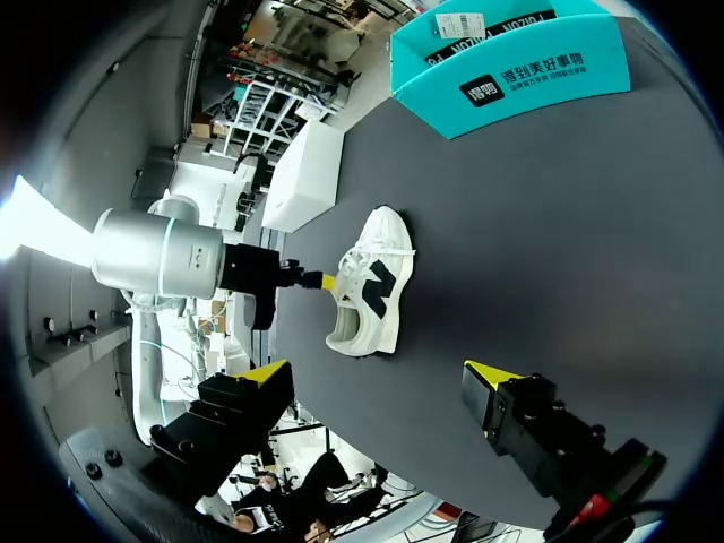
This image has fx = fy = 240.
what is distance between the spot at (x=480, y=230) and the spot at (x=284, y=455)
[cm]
465.3 centimeters
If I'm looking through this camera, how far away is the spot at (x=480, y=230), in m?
0.337 meters
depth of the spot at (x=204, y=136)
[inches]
126.3 inches
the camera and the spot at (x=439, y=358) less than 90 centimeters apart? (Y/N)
Y
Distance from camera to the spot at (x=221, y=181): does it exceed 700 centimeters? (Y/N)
N
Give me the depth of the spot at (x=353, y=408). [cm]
52.2 centimeters
